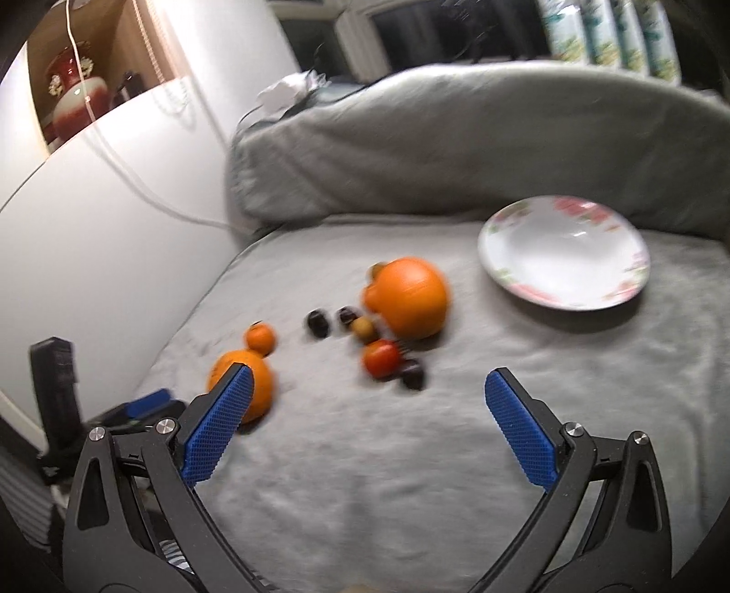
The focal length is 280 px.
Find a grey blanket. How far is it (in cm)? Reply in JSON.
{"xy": [383, 486], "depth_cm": 15.2}
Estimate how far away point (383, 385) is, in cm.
21.7
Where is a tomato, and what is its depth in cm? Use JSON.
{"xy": [381, 357], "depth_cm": 21.4}
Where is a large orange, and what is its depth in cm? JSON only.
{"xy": [411, 291], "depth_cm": 21.3}
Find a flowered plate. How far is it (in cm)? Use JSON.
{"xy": [559, 252], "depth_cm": 24.5}
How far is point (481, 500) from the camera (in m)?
0.124
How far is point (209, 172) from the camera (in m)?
0.434
